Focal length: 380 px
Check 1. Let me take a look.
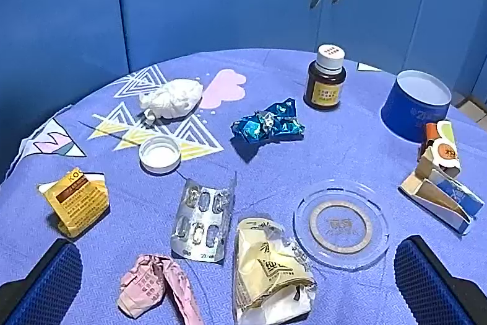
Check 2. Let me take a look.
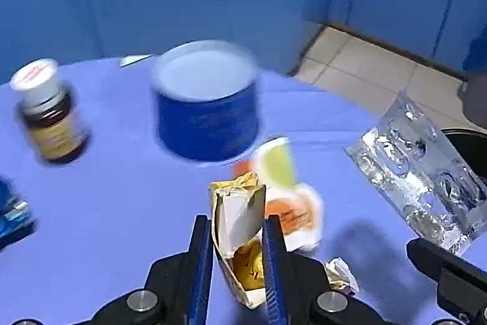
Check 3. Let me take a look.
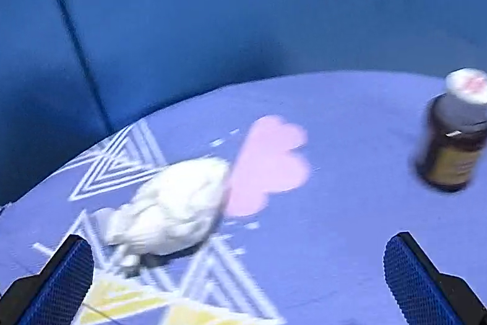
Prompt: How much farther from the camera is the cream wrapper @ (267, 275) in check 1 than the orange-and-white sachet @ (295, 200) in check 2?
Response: 54 millimeters.

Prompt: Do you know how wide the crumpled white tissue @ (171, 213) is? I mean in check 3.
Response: 45 millimeters.

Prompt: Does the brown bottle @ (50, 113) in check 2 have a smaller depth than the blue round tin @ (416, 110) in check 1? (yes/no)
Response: Yes.

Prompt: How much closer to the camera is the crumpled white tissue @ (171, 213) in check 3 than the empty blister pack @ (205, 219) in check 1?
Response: 115 millimeters.

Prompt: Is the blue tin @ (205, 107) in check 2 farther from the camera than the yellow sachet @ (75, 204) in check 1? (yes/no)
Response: No.

